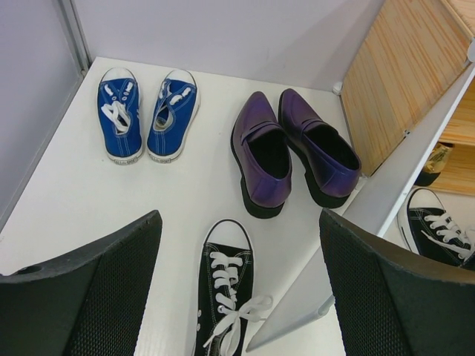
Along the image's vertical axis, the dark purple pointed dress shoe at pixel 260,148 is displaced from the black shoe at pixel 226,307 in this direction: up.
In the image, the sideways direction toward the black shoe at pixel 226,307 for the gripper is left.
